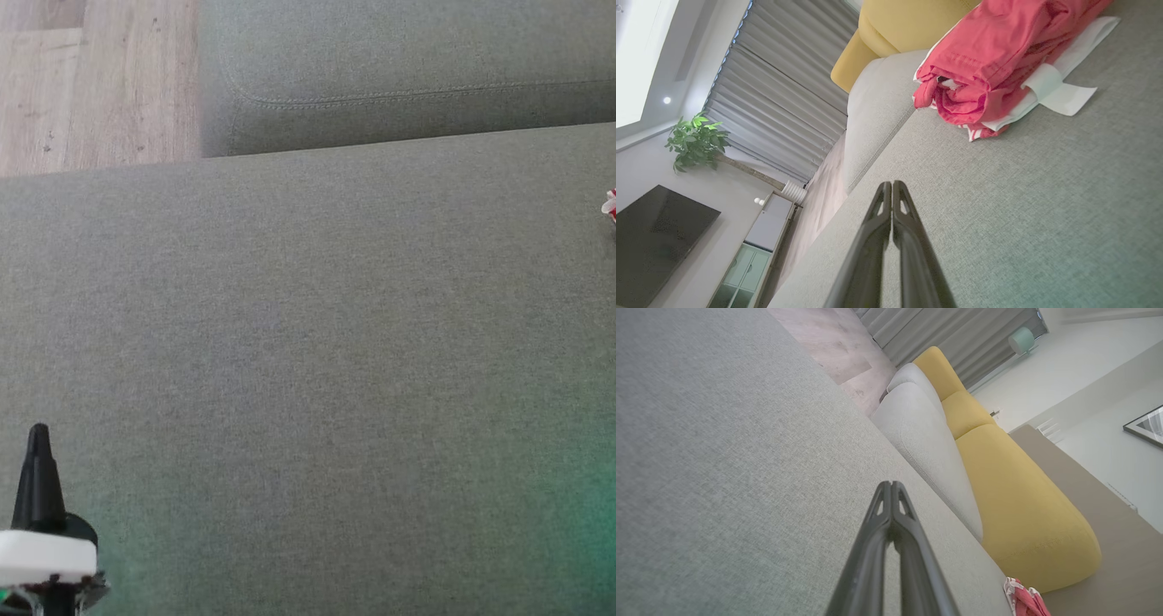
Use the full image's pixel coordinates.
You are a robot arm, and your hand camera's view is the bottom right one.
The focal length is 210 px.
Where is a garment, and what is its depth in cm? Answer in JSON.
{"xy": [1024, 601], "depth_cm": 43.4}
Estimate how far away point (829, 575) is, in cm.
15.8
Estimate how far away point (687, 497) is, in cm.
11.5
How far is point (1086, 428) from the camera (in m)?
1.634
